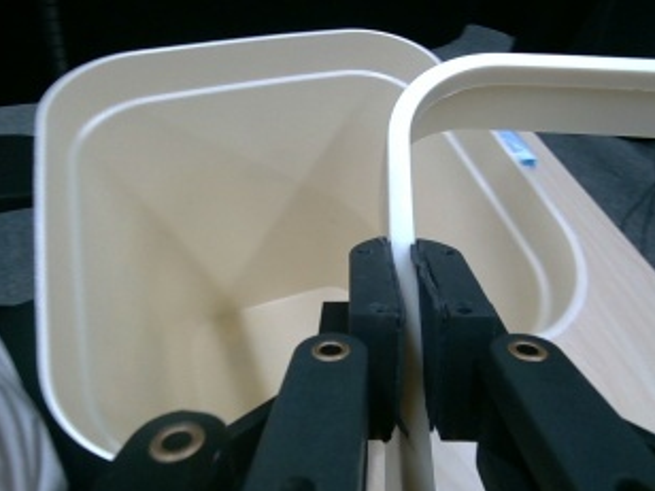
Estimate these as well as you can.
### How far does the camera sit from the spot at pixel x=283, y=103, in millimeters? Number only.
240

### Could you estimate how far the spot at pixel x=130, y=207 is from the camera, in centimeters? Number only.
24.3

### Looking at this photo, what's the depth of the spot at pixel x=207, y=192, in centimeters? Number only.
27.8

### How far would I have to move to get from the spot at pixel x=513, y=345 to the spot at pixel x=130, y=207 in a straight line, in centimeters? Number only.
21.9

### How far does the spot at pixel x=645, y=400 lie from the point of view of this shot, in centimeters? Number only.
43.1

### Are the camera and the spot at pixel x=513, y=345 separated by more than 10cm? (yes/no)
no

